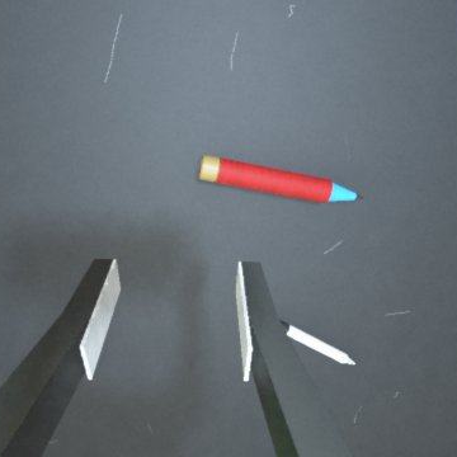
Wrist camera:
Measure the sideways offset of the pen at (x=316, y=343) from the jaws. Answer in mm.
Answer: 101mm to the right, more or less.
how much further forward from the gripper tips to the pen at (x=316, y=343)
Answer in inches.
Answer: Looks like 3.6in.
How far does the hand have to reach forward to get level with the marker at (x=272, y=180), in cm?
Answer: About 10.7cm along the axis.
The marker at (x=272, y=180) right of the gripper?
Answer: Yes.
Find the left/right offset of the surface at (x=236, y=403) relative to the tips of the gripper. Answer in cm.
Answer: Best guess: 3.6cm to the right.
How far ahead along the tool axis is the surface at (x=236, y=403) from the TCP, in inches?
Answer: I'd say 3.2in.
